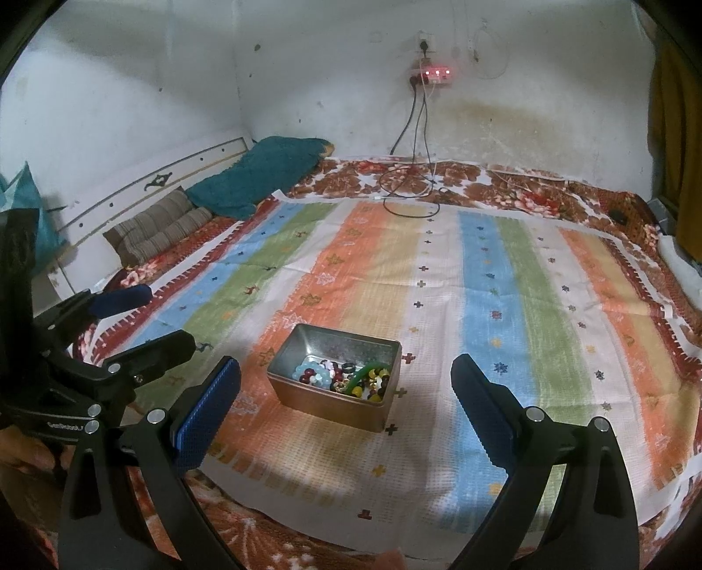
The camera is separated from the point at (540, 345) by 34.7 centimetres.
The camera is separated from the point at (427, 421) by 28.4 centimetres.
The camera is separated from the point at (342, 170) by 107.3 centimetres.
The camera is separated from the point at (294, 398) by 29.7 centimetres.
